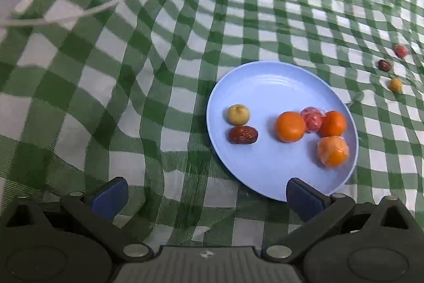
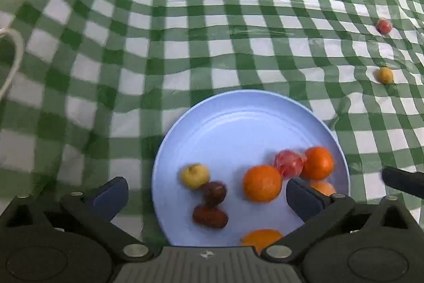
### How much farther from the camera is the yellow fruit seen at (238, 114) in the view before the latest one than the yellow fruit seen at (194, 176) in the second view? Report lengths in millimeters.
61 mm

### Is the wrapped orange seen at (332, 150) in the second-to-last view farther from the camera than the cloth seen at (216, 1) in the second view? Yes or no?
no

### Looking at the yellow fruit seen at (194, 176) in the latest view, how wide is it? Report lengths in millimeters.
27 mm

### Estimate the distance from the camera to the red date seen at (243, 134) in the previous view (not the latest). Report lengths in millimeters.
271 mm

